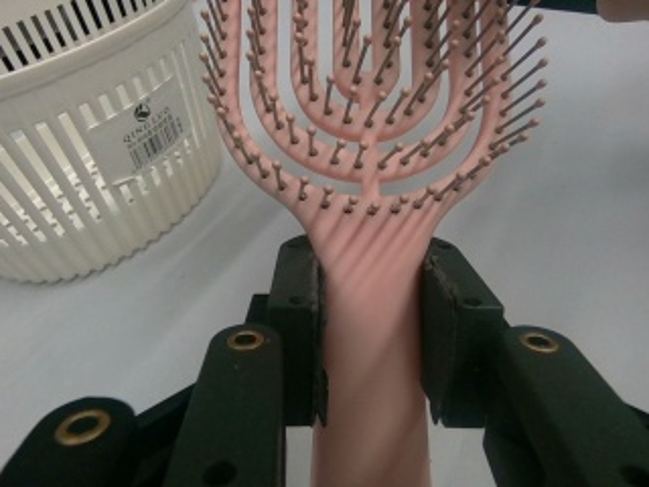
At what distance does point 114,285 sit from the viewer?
0.709 ft

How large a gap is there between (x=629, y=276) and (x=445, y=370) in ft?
0.56

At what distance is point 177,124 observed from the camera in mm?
205

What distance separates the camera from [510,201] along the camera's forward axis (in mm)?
239

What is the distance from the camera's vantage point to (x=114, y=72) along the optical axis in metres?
0.17

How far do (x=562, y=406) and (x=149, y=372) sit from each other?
168 millimetres

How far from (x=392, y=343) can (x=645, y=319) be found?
6.23 inches

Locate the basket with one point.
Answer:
(49,153)

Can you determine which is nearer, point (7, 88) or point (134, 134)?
point (7, 88)

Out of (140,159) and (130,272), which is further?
(130,272)

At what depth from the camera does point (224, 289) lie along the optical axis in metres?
0.21

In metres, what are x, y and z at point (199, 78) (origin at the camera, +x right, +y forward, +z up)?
(-0.062, 0.220, 0.083)

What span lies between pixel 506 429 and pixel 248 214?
0.20m

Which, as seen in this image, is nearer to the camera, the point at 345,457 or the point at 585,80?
the point at 345,457

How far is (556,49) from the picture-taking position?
1.150 feet

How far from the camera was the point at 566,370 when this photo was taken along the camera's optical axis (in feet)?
0.21

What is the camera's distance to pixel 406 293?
0.292ft

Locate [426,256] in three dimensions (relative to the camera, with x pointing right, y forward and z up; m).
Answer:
(0.022, 0.093, -0.003)
